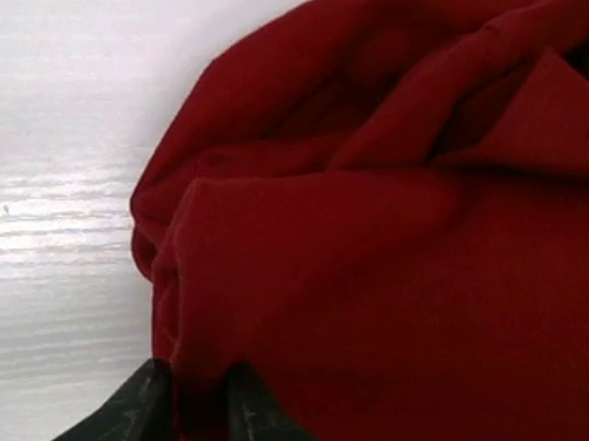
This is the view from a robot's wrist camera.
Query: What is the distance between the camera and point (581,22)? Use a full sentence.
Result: Point (581,22) has a depth from the camera of 16.8 cm.
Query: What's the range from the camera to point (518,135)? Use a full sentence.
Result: Point (518,135) appears at a camera distance of 15.6 cm.
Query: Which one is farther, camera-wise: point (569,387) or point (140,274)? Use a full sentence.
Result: Of the pair point (569,387) and point (140,274), the one farther out is point (140,274).
